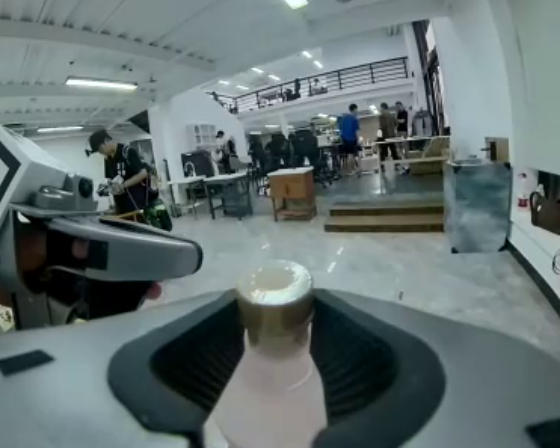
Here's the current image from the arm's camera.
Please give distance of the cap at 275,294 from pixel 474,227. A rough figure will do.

2.3 m.

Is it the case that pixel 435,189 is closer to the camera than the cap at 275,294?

No.

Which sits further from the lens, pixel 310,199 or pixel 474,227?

Pixel 310,199.

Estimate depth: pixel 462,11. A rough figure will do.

1.4 m.

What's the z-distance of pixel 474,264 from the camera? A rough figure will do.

1.6 m.

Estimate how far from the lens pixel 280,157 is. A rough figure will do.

4.2 m.

